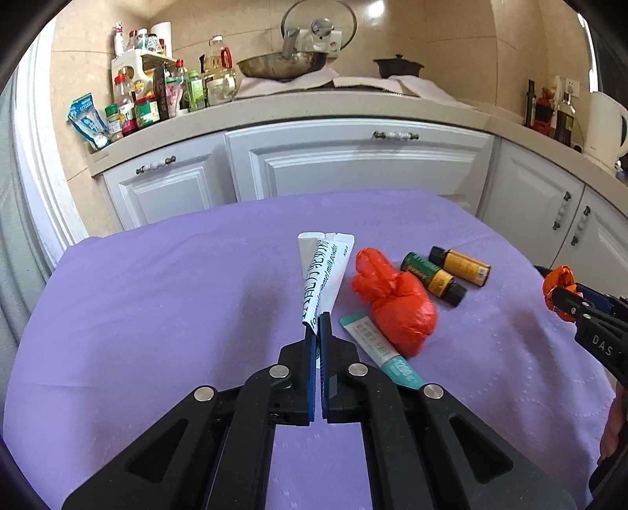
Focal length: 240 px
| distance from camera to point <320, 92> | 446 mm |
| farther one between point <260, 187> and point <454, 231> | point <260, 187> |
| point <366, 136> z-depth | 497 mm |
